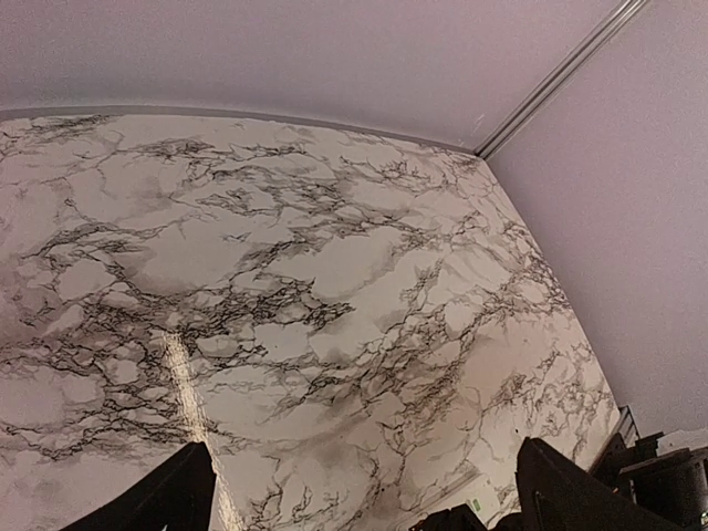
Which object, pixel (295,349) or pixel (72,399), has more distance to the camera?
pixel (295,349)
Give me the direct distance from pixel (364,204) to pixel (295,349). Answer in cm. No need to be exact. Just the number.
26
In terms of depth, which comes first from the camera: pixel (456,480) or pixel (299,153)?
pixel (456,480)
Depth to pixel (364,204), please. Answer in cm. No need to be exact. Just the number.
54
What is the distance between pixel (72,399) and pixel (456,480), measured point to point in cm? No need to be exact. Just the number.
40
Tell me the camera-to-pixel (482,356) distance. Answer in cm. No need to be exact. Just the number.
50
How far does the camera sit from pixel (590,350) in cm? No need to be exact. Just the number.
69
